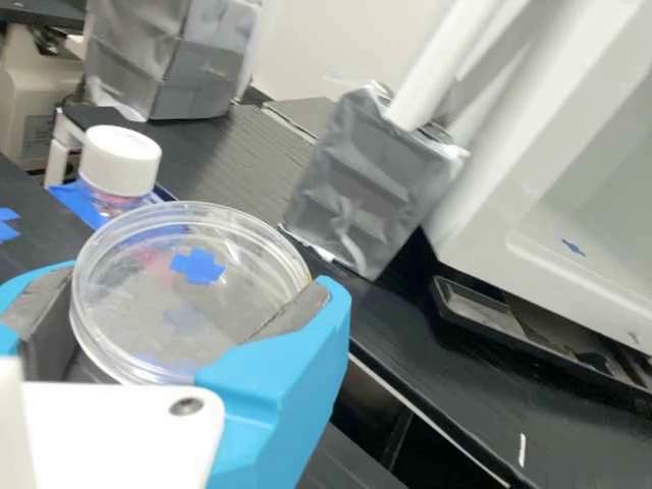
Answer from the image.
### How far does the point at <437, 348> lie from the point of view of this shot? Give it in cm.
It's 31.3 cm away.

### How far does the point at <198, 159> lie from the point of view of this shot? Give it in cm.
It's 38.0 cm away.

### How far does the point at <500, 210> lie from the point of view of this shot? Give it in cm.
It's 30.4 cm away.

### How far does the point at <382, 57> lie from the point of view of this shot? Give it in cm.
It's 103.2 cm away.

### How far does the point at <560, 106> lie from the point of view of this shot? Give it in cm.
It's 26.6 cm away.

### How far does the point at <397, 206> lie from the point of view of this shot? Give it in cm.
It's 31.2 cm away.

